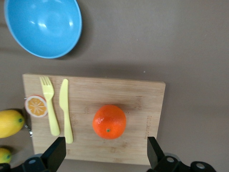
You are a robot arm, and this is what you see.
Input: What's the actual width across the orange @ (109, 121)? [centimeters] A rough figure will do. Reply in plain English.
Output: The orange @ (109, 121) is roughly 7 cm across.
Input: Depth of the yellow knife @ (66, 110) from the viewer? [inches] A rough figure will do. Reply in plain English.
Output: From the lens, the yellow knife @ (66, 110) is about 13 in away.
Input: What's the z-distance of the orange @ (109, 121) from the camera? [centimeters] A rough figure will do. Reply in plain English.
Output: The camera sees the orange @ (109, 121) at a depth of 28 cm.
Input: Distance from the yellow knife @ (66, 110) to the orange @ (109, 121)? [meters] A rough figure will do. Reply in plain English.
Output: From the orange @ (109, 121) to the yellow knife @ (66, 110) it is 0.12 m.
